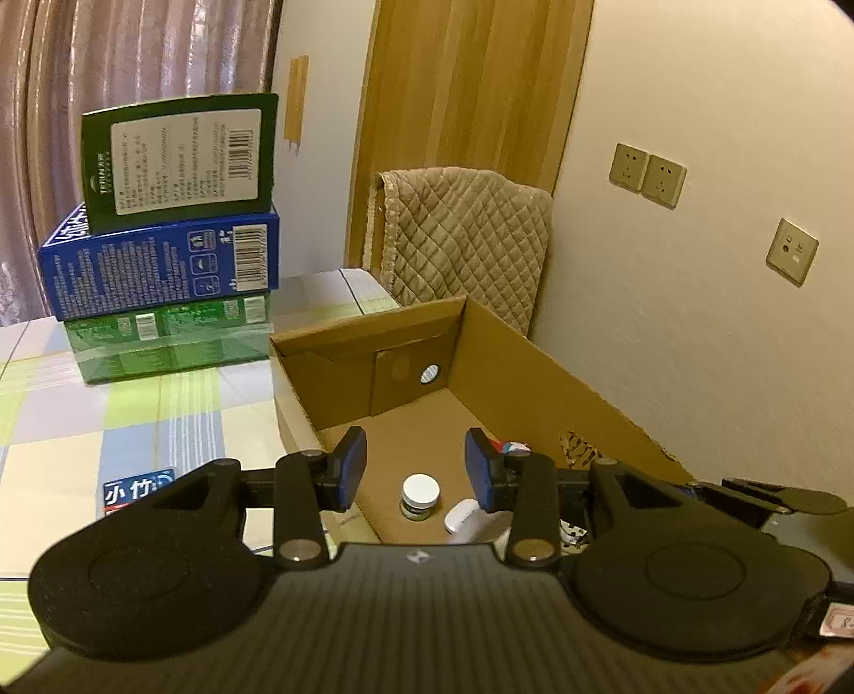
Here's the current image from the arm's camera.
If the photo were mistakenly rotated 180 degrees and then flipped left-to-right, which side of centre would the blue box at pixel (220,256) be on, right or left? left
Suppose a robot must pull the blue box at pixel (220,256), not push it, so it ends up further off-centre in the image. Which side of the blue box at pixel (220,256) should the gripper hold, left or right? left
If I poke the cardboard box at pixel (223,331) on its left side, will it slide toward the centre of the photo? yes
